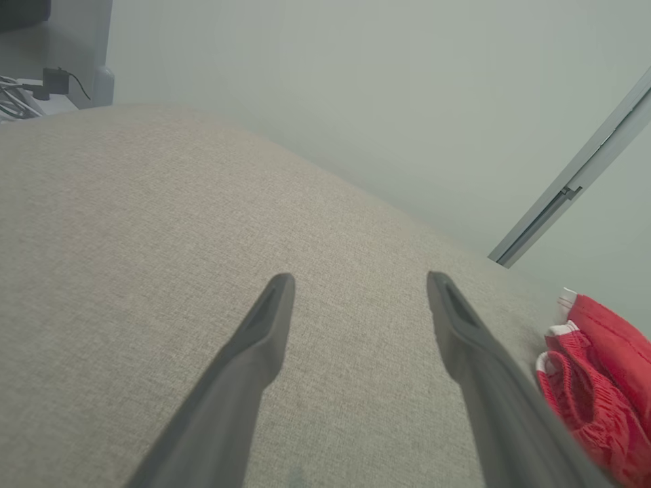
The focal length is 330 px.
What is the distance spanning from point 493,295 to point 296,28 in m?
0.596

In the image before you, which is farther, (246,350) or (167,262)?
(167,262)

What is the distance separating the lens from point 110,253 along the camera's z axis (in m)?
0.220

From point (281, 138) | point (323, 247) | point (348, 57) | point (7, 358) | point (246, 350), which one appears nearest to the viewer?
point (246, 350)

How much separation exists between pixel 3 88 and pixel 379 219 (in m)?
1.167

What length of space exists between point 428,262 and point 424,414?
18.9 cm

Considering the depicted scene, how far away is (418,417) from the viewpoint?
20.1cm

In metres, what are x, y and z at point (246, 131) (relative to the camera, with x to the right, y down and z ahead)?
(-0.107, -0.154, 0.481)

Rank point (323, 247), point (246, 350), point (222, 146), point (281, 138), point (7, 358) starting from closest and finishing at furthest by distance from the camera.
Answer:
point (246, 350) → point (7, 358) → point (323, 247) → point (222, 146) → point (281, 138)

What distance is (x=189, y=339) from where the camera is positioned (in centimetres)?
19.3

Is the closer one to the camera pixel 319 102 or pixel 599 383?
pixel 599 383

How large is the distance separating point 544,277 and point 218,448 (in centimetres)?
92.4

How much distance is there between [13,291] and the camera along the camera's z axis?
0.599ft

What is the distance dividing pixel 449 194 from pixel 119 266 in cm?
66.9

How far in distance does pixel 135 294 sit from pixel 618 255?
0.952 metres

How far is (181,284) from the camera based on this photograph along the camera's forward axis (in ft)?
0.717

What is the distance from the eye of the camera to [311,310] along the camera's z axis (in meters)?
0.237

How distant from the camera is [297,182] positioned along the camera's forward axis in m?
0.399

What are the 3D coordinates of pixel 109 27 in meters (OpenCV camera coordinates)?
(-0.431, -0.435, 0.721)

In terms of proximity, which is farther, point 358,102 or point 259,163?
point 358,102

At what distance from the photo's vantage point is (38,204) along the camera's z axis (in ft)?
0.762

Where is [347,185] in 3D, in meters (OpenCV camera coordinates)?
(0.032, -0.083, 0.476)

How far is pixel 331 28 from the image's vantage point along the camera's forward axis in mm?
634
